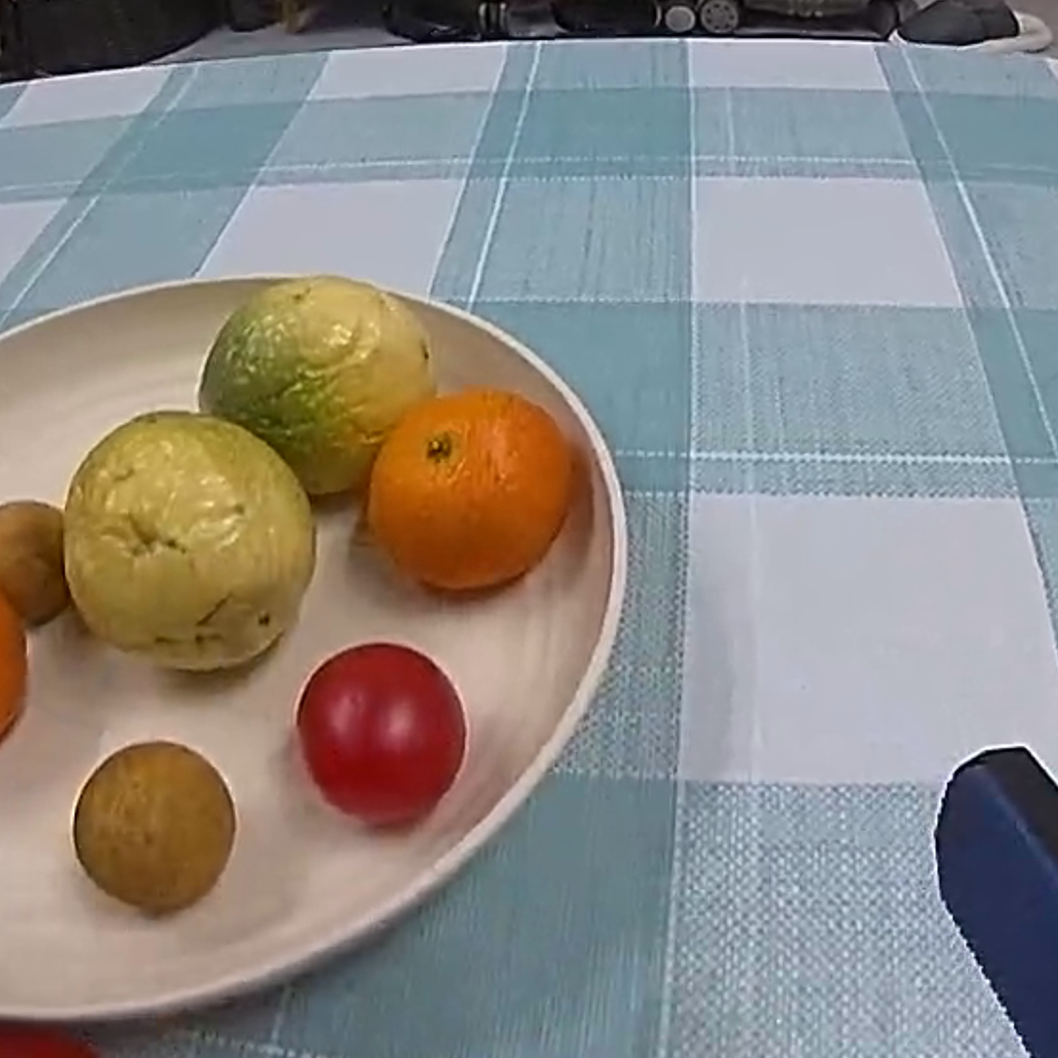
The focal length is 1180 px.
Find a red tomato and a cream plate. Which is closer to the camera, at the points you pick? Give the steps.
Red tomato: pixel (375, 716), depth ~ 18.7 cm
Cream plate: pixel (2, 421), depth ~ 28.9 cm
Depths: 18.7 < 28.9
Closer to the camera: red tomato
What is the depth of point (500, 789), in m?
0.19
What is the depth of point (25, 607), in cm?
23.1
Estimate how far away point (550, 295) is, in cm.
32.6
